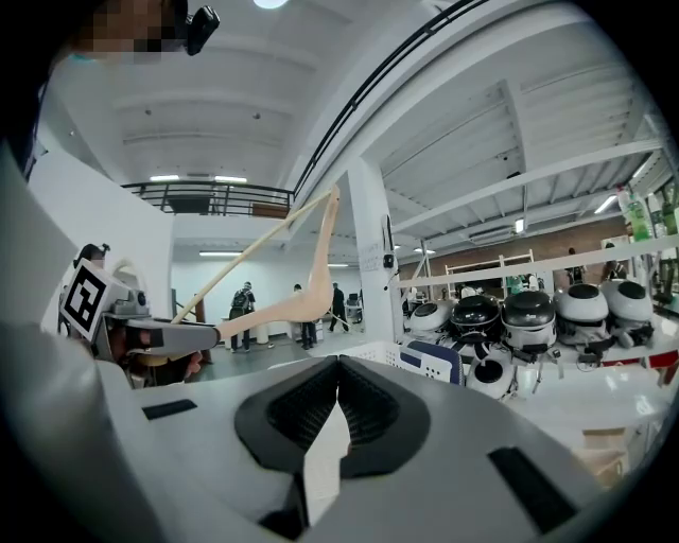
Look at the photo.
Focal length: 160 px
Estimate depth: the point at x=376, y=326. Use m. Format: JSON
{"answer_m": 1.23}

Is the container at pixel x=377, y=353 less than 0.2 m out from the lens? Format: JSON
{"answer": false}

